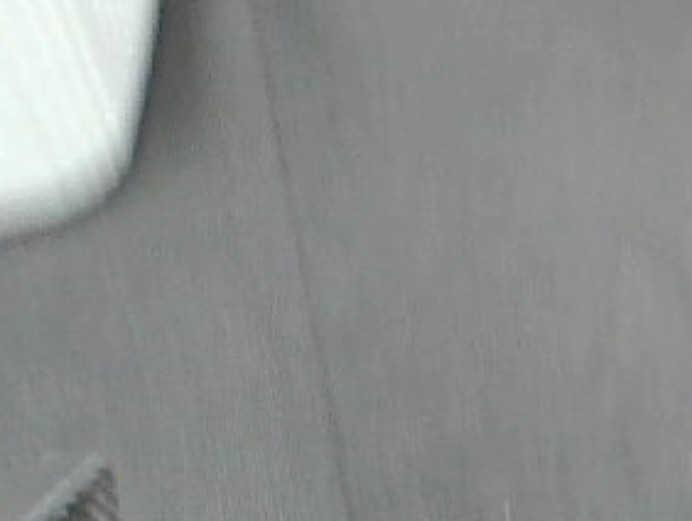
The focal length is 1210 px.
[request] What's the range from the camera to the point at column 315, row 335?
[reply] The point at column 315, row 335 sits about 17.6 inches away.
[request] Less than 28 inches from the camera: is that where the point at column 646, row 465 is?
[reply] yes
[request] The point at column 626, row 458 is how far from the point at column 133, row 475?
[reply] ~6.5 inches
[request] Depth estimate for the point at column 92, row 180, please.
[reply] 18.1 inches from the camera.
